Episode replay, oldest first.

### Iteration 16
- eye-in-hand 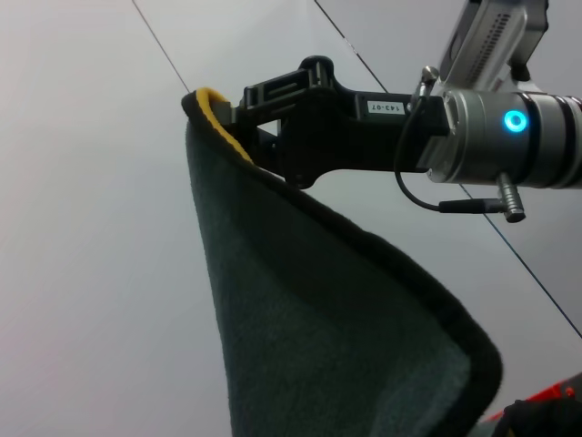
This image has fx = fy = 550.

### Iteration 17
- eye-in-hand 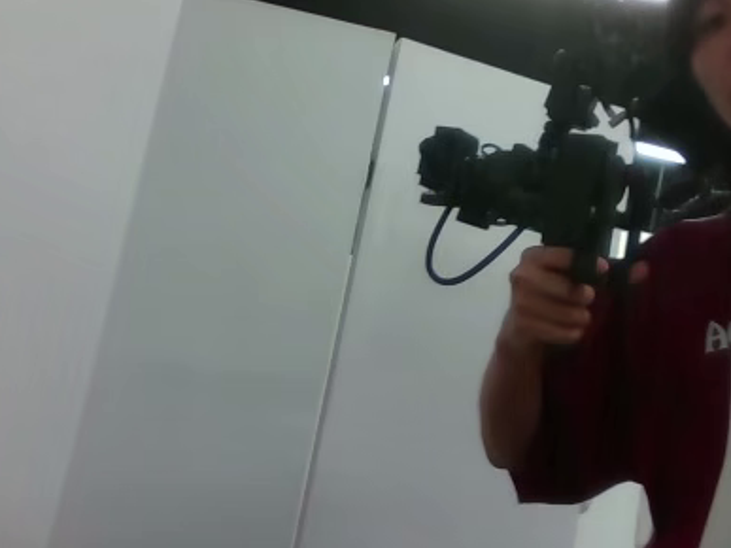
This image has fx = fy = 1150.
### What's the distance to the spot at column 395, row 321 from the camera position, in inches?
approx. 58 inches

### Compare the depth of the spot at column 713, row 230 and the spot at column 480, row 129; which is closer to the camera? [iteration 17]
the spot at column 713, row 230

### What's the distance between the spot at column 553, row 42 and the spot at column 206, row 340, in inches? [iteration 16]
approx. 22 inches

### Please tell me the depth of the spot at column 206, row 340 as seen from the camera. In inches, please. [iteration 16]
approx. 22 inches

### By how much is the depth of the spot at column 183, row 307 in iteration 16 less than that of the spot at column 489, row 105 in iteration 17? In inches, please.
39 inches

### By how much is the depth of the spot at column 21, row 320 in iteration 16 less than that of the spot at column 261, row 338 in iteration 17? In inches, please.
34 inches

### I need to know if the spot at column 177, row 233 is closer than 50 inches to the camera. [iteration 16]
yes

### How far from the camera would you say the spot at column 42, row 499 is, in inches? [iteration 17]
approx. 30 inches

